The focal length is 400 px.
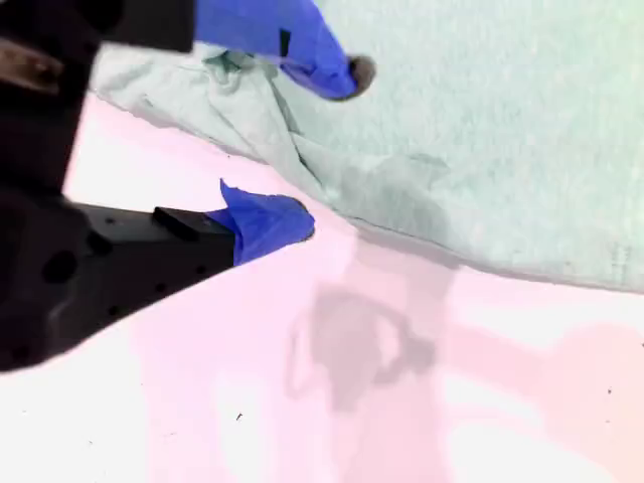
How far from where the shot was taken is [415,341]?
0.446 feet

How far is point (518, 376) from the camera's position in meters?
0.117

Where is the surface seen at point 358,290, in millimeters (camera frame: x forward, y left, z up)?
(149, -13, -16)

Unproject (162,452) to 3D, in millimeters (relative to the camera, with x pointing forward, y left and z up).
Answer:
(226, 93, -118)

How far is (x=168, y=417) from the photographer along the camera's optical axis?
0.729 feet

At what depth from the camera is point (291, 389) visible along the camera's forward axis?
0.554ft

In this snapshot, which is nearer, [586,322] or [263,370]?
[586,322]

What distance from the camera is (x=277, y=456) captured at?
0.174m

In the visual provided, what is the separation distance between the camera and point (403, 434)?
138 millimetres

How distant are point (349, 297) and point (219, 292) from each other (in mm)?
75

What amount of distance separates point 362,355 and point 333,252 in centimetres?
4.1

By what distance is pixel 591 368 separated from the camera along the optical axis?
4.20 inches

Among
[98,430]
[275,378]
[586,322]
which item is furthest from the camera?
[98,430]

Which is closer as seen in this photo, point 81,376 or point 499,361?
point 499,361

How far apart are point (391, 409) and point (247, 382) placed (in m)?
0.075

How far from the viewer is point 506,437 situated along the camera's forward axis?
118mm

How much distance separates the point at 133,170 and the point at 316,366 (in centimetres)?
16.9
